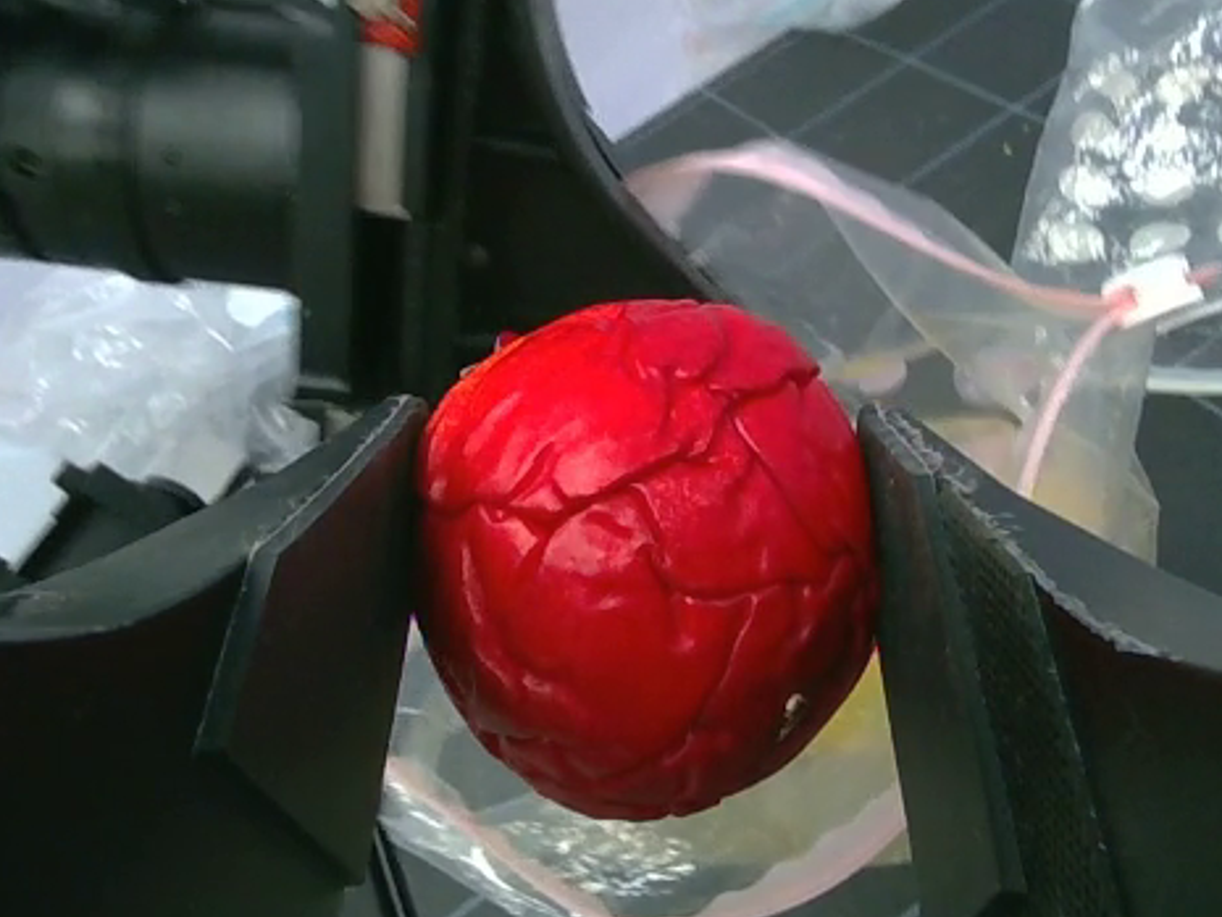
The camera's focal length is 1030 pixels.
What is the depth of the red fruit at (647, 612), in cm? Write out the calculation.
Actual size: about 6.1 cm
Opposite edges: (647, 303), (647, 818)
Size in pixels = 818 - 303 = 515 px
Depth = focal length * actual size / size in pixels = 1030 * 6.1 / 515 = 12.2 cm
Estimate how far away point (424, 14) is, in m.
0.17
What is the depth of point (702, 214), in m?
0.21
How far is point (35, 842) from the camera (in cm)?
5.9
